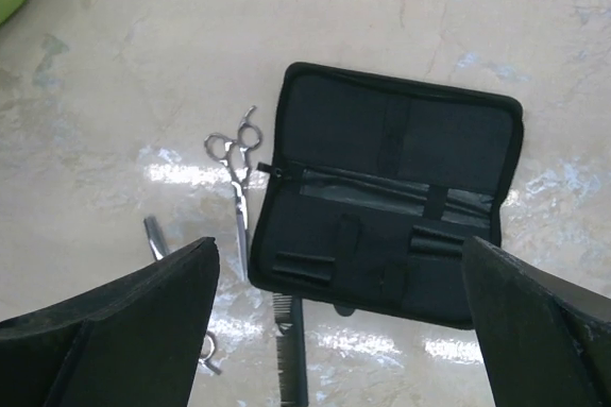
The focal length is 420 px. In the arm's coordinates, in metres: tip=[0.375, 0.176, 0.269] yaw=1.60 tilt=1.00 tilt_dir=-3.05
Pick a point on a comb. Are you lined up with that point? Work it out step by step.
Comb: at (292, 353)
Where the gripper would land if lowered straight down: (365, 245)
Offset right in the picture ≈ -0.071 m
Offset up in the picture ≈ -0.103 m
Picture right, in the arm's axes = (cos(yaw), sin(yaw)) = (cos(1.60), sin(1.60)) = (-0.029, 1.000)
Picture up, in the arm's axes = (-sin(yaw), cos(yaw)) = (-1.000, -0.029)
Move = offset right × picture right + offset up × picture up = -0.071 × (-0.029, 1.000) + (-0.103) × (-1.000, -0.029) = (0.105, -0.068) m
New position = tip + move = (0.375, 0.176) + (0.105, -0.068) = (0.480, 0.108) m
Distance to move = √(0.105² + (-0.068)²) = 0.125 m
Lined up (within 0.02 m)? 0.125 ≥ 0.02, so no
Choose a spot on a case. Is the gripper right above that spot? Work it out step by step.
Case: at (388, 194)
Where the gripper would land if lowered straight down: (365, 245)
Offset right in the picture ≈ 0.021 m
Offset up in the picture ≈ 0.046 m
Picture right, in the arm's axes = (cos(yaw), sin(yaw)) = (cos(1.60), sin(1.60)) = (-0.029, 1.000)
Picture up, in the arm's axes = (-sin(yaw), cos(yaw)) = (-1.000, -0.029)
Move = offset right × picture right + offset up × picture up = 0.021 × (-0.029, 1.000) + 0.046 × (-1.000, -0.029) = (-0.047, 0.020) m
New position = tip + move = (0.375, 0.176) + (-0.047, 0.020) = (0.328, 0.196) m
Distance to move = √((-0.047)² + 0.020²) = 0.051 m
Lined up (within 0.02 m)? 0.051 ≥ 0.02, so no
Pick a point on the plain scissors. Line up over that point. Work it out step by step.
Plain scissors: at (237, 173)
Where the gripper would land if lowered straight down: (365, 245)
Offset right in the picture ≈ -0.126 m
Offset up in the picture ≈ 0.070 m
Picture right, in the arm's axes = (cos(yaw), sin(yaw)) = (cos(1.60), sin(1.60)) = (-0.029, 1.000)
Picture up, in the arm's axes = (-sin(yaw), cos(yaw)) = (-1.000, -0.029)
Move = offset right × picture right + offset up × picture up = -0.126 × (-0.029, 1.000) + 0.070 × (-1.000, -0.029) = (-0.066, -0.128) m
New position = tip + move = (0.375, 0.176) + (-0.066, -0.128) = (0.309, 0.048) m
Distance to move = √((-0.066)² + (-0.128)²) = 0.144 m
Already lined up (within 0.02 m)? 0.144 ≥ 0.02, so no
